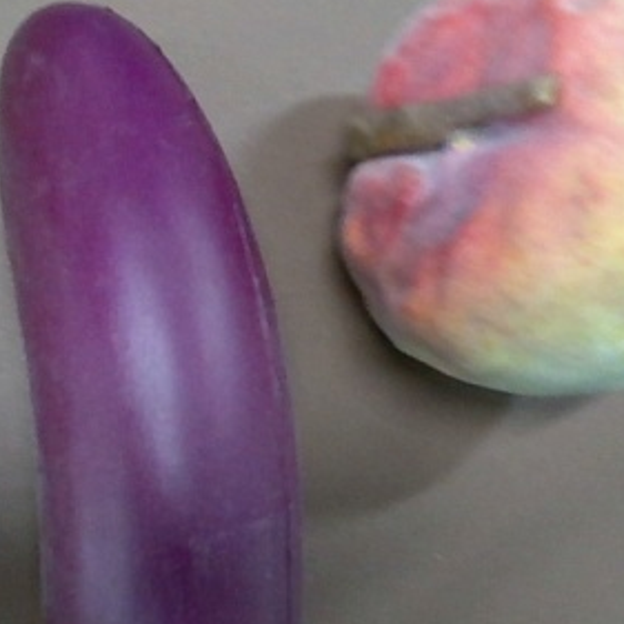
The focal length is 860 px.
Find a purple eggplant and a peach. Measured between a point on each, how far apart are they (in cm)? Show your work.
Purple eggplant: pixel (163, 411), depth ~ 10.3 cm
Peach: pixel (582, 240), depth ~ 11.6 cm
Difference in the image plane ~ 6.0 cm
Depth difference = 11.6 - 10.3 = 1.3 cm
Straight-line distance = sqrt(difference in the image plane**2 + depth difference**2) = sqrt(6.0**2 + 1.3**2) = 6.1 cm
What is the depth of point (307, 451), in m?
0.166
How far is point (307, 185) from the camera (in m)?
0.173
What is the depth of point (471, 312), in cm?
12.6
